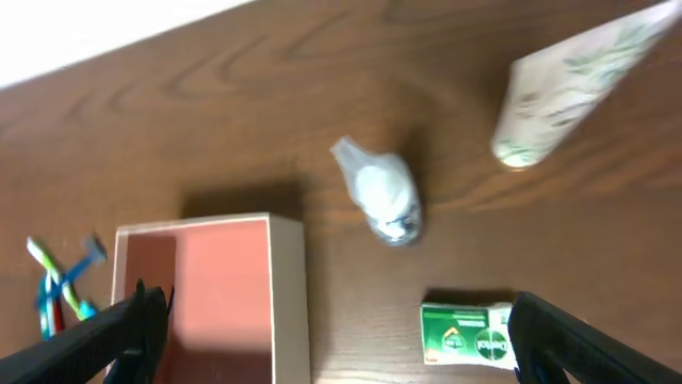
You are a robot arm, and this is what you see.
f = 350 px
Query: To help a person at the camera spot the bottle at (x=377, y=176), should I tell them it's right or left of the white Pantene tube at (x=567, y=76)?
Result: Left.
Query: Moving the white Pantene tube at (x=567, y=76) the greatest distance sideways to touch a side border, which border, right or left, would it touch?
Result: Left.
